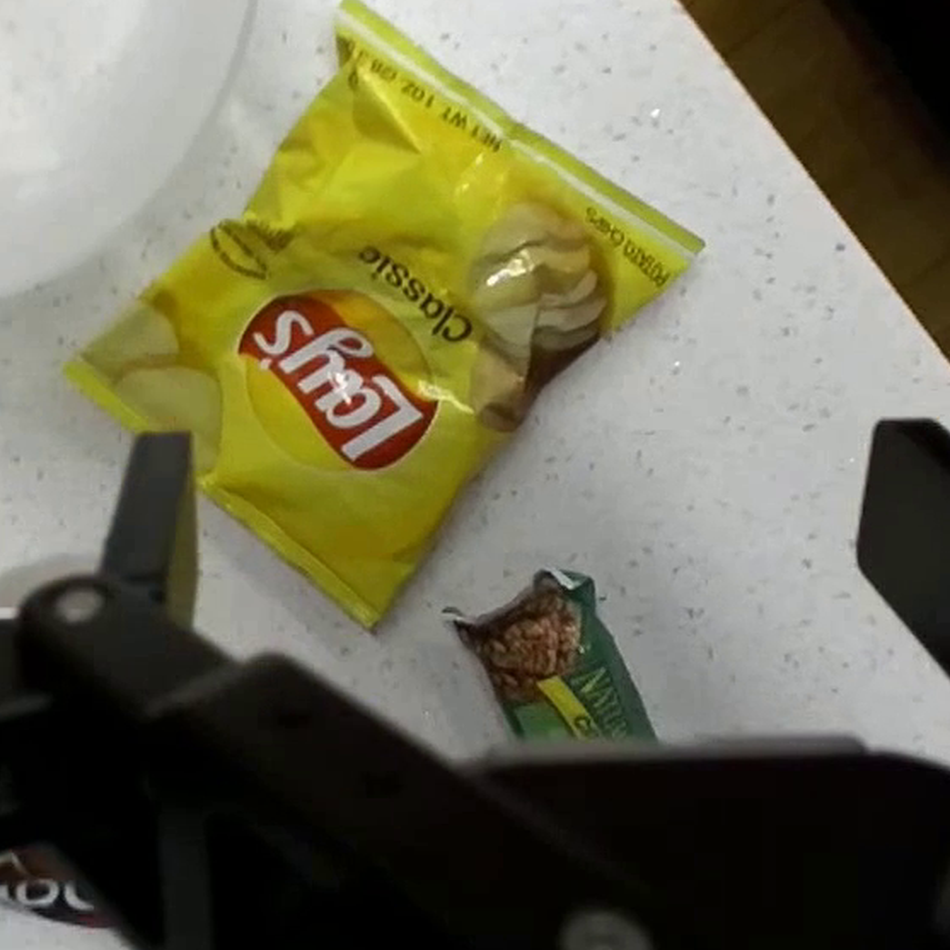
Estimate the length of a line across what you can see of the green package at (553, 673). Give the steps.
Real size ~ 4.3 cm
Opposite edges: (495, 699), (616, 646)
Size in the image = sqrt((616 - 495)**2 + (699 - 646)**2) = 132 px
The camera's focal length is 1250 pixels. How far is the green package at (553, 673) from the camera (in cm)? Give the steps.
Depth = focal length * real size / size in the image = 1250 * 4.3 / 132 = 40.7 cm
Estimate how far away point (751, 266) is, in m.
0.400
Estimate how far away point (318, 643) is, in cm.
43.8
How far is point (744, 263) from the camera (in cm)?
40.0
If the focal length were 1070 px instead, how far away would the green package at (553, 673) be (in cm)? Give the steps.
Depth = focal length * real size / size in the image = 1070 * 4.3 / 132 = 34.9 cm
